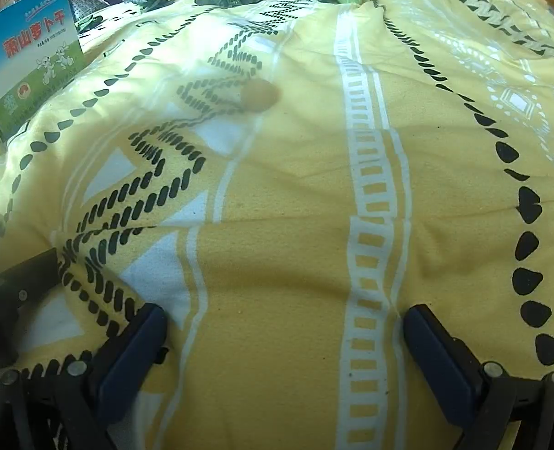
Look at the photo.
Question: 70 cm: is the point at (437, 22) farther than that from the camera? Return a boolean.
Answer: False

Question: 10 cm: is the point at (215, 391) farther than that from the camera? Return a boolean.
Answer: False

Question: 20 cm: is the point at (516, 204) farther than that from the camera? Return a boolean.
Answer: False

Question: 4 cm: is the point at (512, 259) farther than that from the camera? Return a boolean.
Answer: True

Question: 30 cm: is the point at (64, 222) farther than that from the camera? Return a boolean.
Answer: False

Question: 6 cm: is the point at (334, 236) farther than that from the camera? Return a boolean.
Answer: True

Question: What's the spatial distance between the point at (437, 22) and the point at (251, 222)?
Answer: It's about 59.9 cm.

